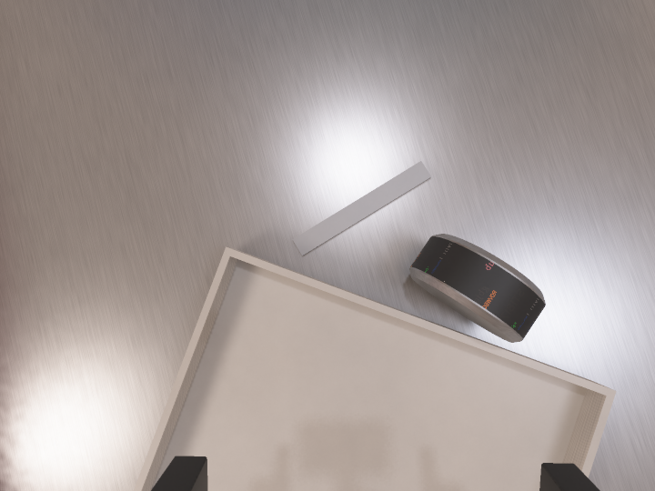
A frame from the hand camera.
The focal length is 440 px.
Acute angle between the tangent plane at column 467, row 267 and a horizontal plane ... 27 deg
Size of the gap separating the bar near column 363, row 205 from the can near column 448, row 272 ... 5 cm
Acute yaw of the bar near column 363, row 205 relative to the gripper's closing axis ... 32 deg
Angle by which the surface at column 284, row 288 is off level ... 0 deg
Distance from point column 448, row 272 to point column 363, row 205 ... 10 cm
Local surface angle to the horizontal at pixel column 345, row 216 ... 0 deg
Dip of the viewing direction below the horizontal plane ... 85 deg
